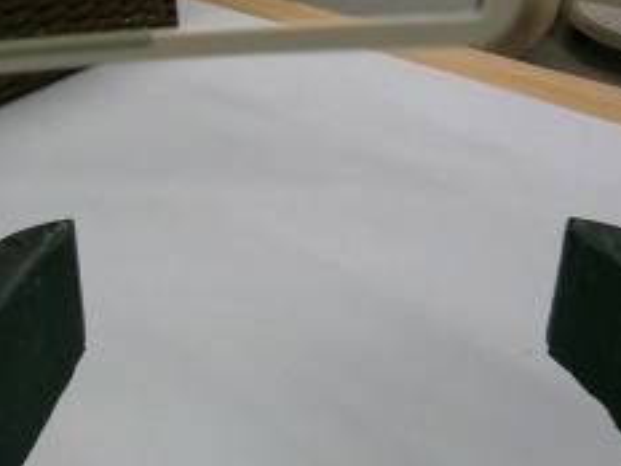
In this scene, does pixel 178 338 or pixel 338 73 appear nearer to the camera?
pixel 178 338

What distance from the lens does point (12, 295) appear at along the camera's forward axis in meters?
0.072

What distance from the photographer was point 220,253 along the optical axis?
12.45 inches

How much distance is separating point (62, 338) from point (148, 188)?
11.11 inches

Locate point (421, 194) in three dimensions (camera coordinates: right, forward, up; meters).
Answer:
(0.066, 0.356, 0.024)

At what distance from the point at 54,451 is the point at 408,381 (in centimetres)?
14.9

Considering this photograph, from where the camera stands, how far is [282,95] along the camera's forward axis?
0.448m

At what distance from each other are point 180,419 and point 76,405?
4.7cm

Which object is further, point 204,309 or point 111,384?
point 204,309

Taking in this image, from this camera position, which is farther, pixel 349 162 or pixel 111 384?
pixel 349 162

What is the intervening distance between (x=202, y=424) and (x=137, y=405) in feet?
0.099

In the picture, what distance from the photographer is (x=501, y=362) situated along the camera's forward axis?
0.265 m

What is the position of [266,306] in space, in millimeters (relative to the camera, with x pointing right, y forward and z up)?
(-22, 288, -36)

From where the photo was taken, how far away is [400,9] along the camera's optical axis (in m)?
1.605

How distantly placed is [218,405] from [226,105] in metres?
0.257

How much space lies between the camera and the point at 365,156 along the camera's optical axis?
0.385 m

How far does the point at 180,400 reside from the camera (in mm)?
248

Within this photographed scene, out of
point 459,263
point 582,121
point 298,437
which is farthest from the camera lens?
point 582,121

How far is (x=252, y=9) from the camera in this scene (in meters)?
0.613

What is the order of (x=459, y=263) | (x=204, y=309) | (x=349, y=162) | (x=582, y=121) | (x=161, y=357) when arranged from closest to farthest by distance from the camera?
(x=161, y=357), (x=204, y=309), (x=459, y=263), (x=349, y=162), (x=582, y=121)

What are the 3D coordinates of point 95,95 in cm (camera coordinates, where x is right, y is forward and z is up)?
(-17.3, 45.1, 11.1)

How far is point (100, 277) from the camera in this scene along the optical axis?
0.991ft

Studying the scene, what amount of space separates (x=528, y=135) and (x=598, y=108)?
102 mm
